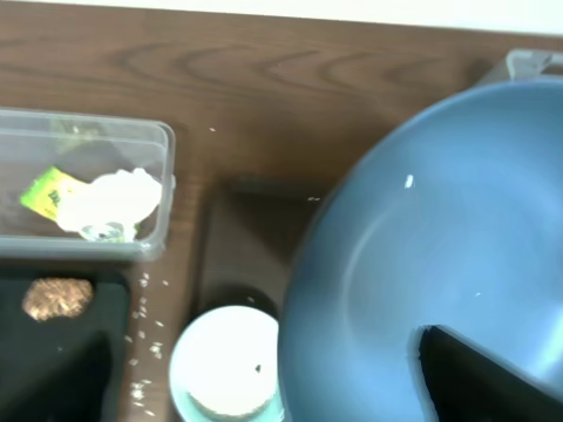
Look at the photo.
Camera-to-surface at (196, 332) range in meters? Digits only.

0.37

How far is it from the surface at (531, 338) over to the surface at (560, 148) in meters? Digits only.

0.10

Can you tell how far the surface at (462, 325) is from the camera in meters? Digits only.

0.19

